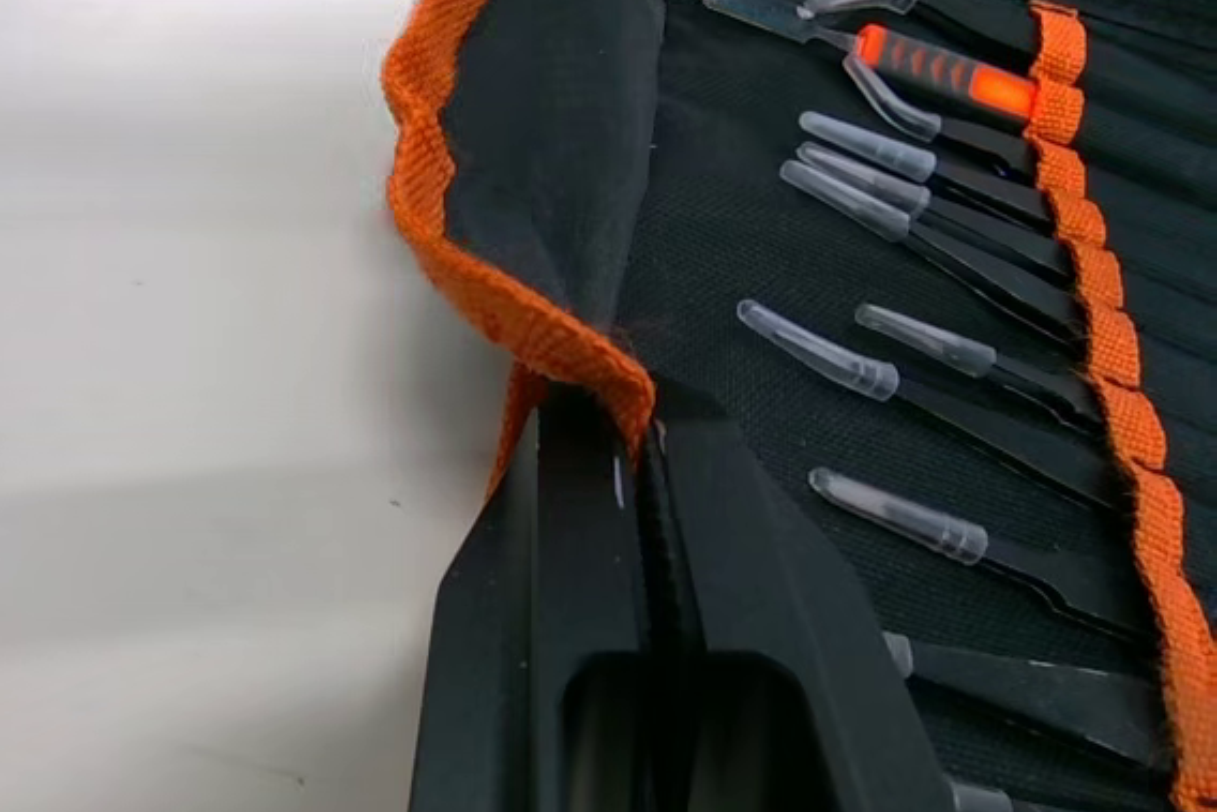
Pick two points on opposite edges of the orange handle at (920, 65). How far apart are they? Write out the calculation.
Real size ≈ 3.4 cm
Edge pixels: (857, 43), (1031, 104)
Apparent size = √((1031 - 857)² + (104 - 43)²) = 184 px
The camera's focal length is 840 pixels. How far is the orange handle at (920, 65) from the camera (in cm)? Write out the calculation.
Distance from the camera = focal length × real size / apparent size = 840 × 3.4 / 184 = 15.5 cm
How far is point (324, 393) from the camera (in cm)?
10.7
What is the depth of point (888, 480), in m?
0.107
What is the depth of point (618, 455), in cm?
7.1
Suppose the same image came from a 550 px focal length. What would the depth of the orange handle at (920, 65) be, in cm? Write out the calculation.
Distance from the camera = focal length × real size / apparent size = 550 × 3.4 / 184 = 10.2 cm
